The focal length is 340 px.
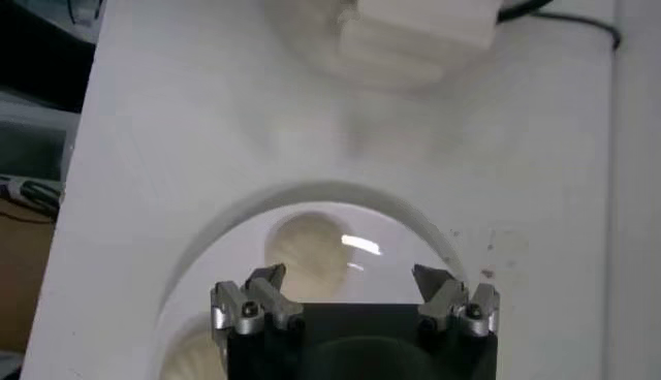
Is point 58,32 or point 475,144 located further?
point 58,32

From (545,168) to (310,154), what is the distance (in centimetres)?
28.2

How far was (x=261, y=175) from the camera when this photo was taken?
1.162 feet

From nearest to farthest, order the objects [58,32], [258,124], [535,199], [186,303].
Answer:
[186,303] < [258,124] < [535,199] < [58,32]

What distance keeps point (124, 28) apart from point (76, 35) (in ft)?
2.197

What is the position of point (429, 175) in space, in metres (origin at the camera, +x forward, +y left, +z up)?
(0.381, -0.107, 0.019)

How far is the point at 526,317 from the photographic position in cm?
38.2

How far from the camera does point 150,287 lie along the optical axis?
329 mm

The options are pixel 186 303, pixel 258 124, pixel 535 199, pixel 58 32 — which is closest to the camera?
pixel 186 303

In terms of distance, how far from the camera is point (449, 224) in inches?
14.93

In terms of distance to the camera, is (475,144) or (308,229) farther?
(475,144)

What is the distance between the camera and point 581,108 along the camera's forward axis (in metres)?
0.417

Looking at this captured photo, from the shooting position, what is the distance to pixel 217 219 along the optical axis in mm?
344

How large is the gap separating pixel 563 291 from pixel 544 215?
0.091 m

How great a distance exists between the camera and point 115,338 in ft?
1.050

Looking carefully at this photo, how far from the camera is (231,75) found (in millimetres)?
359

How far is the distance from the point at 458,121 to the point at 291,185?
206mm

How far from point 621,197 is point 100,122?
0.587m

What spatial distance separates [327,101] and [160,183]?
0.634ft

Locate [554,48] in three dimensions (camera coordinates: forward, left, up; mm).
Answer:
(420, -275, 180)

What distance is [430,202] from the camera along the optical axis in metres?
0.378

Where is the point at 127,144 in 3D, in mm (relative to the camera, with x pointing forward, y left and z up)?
(338, 208, 48)

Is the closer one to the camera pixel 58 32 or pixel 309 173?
pixel 309 173
